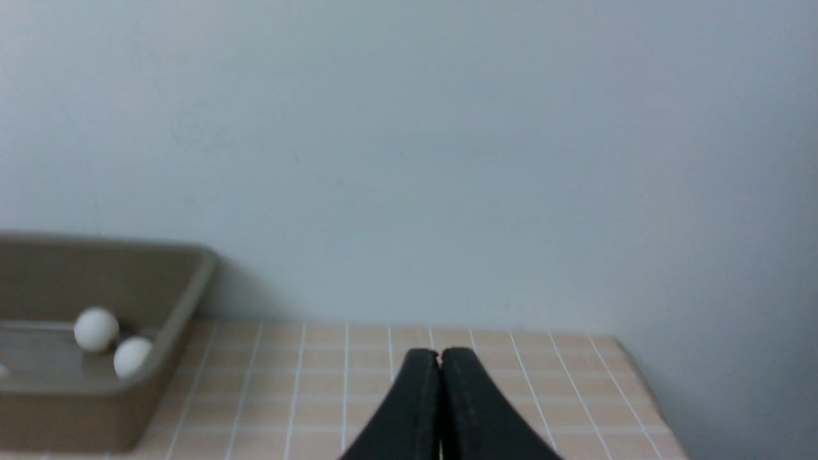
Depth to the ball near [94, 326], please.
57 centimeters
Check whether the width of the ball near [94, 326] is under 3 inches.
yes
